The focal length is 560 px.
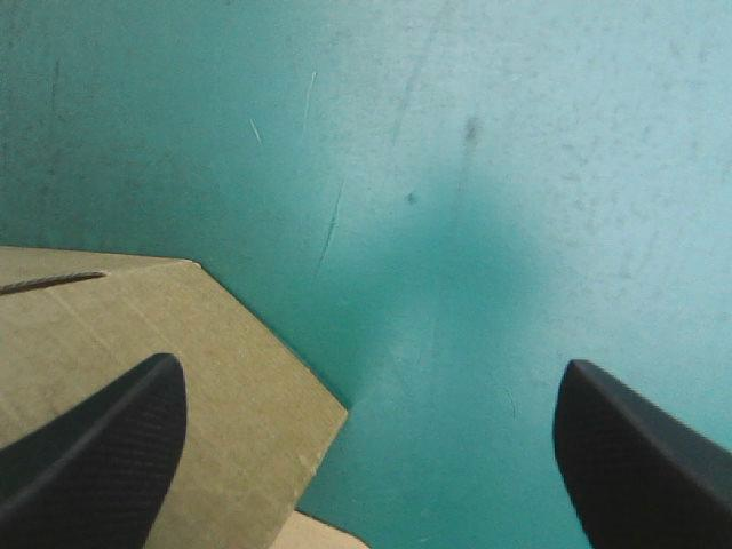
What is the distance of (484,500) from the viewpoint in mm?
255

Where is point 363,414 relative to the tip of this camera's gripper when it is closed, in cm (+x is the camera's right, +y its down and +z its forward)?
(-0.2, 4.4, 13.8)

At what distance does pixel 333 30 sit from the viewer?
0.795ft

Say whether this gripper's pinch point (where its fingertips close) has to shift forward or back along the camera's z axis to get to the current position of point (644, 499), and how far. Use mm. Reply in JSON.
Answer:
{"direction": "back", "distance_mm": 34}

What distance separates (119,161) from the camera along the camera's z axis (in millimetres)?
266

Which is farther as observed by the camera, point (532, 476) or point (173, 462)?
point (532, 476)

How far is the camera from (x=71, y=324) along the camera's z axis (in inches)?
6.38

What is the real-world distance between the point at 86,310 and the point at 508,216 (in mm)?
163

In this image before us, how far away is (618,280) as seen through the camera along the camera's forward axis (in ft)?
0.770

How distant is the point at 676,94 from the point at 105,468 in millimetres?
231

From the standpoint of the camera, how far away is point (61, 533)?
2.99 inches

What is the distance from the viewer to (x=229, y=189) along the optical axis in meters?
0.259

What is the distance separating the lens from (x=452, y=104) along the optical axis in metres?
0.238

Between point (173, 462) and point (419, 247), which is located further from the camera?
point (419, 247)

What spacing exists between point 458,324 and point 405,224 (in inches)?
1.95

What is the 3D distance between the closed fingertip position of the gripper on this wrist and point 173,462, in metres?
0.042

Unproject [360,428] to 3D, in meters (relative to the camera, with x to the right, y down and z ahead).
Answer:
(-0.002, 0.083, 0.261)

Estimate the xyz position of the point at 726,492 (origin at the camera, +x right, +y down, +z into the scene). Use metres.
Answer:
(0.047, 0.032, 0.073)

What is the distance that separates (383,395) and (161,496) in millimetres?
155

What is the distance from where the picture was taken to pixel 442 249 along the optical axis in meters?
0.246

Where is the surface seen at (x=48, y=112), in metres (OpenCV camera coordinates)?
(-0.149, -0.064, 0.268)

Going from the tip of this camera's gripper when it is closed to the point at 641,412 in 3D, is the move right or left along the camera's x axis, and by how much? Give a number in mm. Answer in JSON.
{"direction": "right", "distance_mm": 45}

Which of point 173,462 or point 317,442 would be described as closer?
point 173,462

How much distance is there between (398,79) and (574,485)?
0.579 ft
